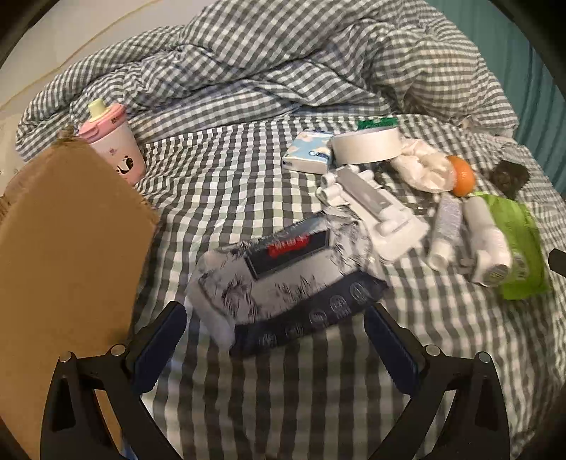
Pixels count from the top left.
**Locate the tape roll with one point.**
(x=364, y=145)

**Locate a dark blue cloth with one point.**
I can't tell, because I don't see any dark blue cloth.

